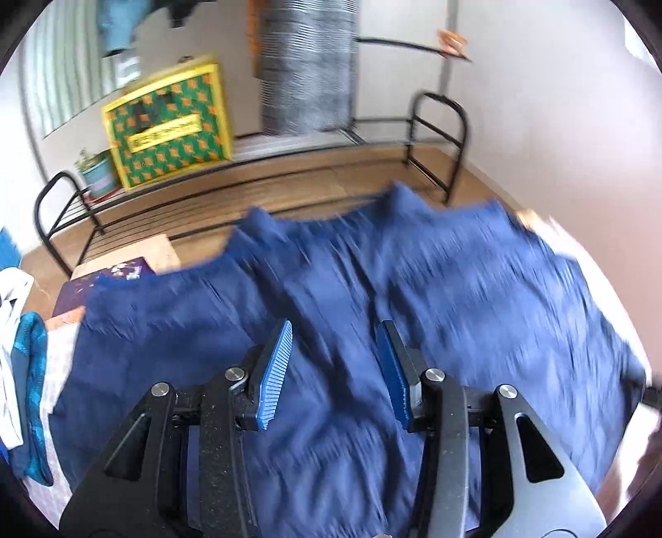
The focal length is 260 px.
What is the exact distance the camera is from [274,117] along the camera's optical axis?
46.0cm

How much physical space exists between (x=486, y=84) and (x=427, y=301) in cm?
120.9

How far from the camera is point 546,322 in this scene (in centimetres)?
18.8

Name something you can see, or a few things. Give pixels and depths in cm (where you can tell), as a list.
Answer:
- potted plant (97, 174)
- black clothes rack (439, 137): 76.0 cm
- yellow-green box (166, 124): 45.1 cm
- large dark blue garment (414, 298): 20.3 cm

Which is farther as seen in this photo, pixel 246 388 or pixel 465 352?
pixel 465 352

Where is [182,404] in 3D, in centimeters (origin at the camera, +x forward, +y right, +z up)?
(6.4, -4.9, -4.5)

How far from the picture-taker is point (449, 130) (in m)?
1.14

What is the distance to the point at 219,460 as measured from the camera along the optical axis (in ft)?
0.14

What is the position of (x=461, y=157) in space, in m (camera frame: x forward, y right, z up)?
(0.742, 0.440, 0.368)

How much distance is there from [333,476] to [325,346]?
91 millimetres

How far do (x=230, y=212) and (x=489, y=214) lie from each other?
2.502 ft

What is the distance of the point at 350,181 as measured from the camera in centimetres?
94.4

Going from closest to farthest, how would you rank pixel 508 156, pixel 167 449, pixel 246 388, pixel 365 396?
pixel 167 449, pixel 246 388, pixel 365 396, pixel 508 156

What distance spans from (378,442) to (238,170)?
108.0cm

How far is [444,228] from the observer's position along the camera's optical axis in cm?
24.6

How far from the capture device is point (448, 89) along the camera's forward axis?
39.91 inches

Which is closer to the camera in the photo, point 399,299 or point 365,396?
point 365,396

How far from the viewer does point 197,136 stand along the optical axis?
0.51m
